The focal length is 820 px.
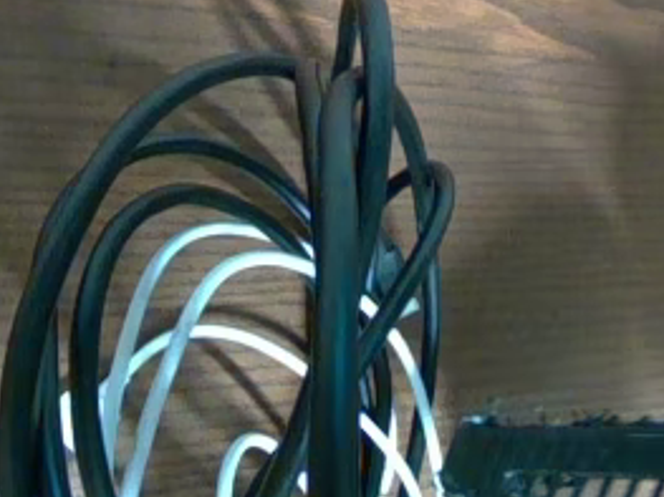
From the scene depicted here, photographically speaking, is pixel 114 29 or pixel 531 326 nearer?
pixel 114 29

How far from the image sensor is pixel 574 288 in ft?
0.890

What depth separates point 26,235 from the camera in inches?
7.47

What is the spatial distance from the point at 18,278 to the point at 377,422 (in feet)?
0.309

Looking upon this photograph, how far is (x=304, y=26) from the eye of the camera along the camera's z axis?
0.229m

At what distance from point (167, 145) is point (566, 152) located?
0.450ft

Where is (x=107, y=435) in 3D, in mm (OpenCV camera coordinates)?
(-51, 42, 182)

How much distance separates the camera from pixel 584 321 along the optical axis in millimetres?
273

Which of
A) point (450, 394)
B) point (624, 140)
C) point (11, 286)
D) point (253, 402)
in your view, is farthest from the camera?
point (624, 140)

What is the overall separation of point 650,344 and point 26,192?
0.212 metres

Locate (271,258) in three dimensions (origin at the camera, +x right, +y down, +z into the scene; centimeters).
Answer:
(-1.6, 0.3, 21.2)

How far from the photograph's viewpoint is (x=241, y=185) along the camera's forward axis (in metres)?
0.216

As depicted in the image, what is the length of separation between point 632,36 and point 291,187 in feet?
0.485

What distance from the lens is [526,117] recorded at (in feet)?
0.874

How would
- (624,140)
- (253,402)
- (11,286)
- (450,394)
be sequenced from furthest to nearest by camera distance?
(624,140), (450,394), (253,402), (11,286)

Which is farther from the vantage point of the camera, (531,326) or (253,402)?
(531,326)

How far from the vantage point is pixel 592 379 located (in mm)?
273

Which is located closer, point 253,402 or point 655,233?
point 253,402

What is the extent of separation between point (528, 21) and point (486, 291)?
0.089 m

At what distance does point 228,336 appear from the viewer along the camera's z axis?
208mm

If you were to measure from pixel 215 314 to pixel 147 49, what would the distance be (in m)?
0.068

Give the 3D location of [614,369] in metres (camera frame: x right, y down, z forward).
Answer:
(0.097, 0.042, 0.278)

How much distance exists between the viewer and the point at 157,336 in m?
0.201
